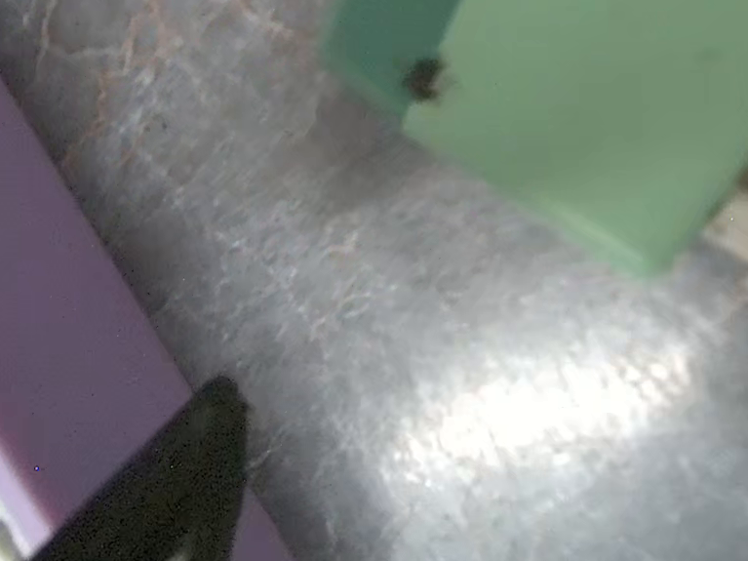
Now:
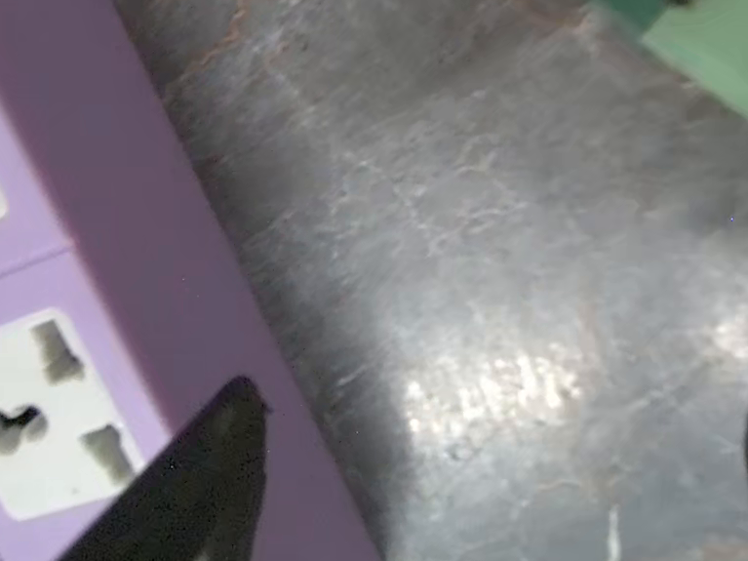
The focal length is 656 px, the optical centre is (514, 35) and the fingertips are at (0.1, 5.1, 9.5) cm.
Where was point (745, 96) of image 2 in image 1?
[520, 199]
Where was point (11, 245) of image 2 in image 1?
out of view
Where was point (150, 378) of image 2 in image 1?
[22, 471]
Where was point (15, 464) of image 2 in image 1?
out of view
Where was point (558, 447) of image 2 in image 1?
[469, 546]
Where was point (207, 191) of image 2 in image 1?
[118, 268]
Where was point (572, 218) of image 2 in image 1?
[446, 302]
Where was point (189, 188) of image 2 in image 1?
[96, 266]
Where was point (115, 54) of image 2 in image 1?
[4, 138]
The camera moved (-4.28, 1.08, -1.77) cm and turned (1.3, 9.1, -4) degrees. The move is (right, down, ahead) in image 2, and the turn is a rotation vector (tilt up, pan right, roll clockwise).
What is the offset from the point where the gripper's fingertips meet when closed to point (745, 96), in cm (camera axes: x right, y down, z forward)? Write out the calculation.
Match in image 1: (520, 199)
Lens distortion: small
Corrected for the turn = (520, 199) rotated by (-1.3, -9.1, 4) degrees = (403, 213)
Disparity in x = 403 − 745 = -342 px
Pixels from centre = 403 − 514 = -111 px
Depth = (focal length × move right − pixels from centre × move ahead) / disparity = (656 × (-4.28) − (-111) × (-1.77)) / (-342) = (-2807.68 − 196.47) / (-342) = -3004.15 / (-342) = 8.8 cm
Right of the camera = (x − centre x) × depth / focal length = (745 − 514) × 8.8 / 656 = 3.1 cm
Down from the camera = (y − centre y) × depth / focal length = (96 − 35) × 8.8 / 656 = 0.8 cm
Offset = (right, down, depth) − fingertips = (3.1, 0.8, 8.8) − (0.1, 5.1, 9.5) = (3.0, -4.3, -0.7) cm
Would the fingertips close on that exact spot? no
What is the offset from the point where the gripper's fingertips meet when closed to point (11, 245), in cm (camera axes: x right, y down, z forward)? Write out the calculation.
Match in image 1: out of view, so can't triangulate
Depth ≈ 10.9 cm
Right of the camera ≈ -8.4 cm
Down from the camera ≈ 3.2 cm
Offset = (right, down, depth) − fingertips = (-8.4, 3.2, 10.9) − (0.1, 5.1, 9.5) = (-8.5, -1.9, 1.4) cm
Would the fingertips close on that exact spot? no
